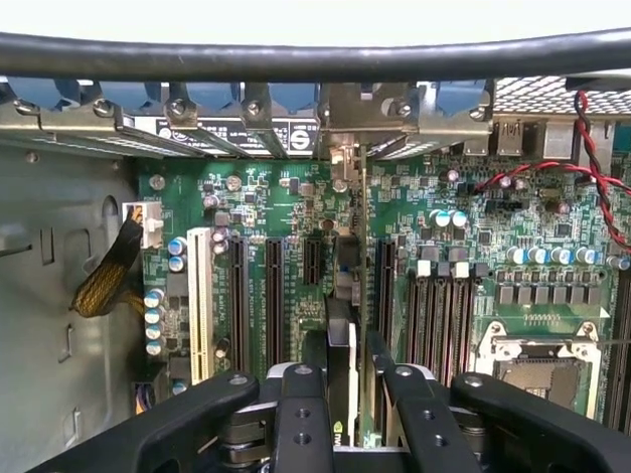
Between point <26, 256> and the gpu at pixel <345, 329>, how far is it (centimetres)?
11.9 cm.
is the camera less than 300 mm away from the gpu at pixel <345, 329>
Yes.
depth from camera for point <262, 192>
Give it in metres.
0.219 m.
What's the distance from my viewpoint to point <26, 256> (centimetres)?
14.1 cm.
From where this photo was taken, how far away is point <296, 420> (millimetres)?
84 mm.
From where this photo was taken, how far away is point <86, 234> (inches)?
7.1 in.
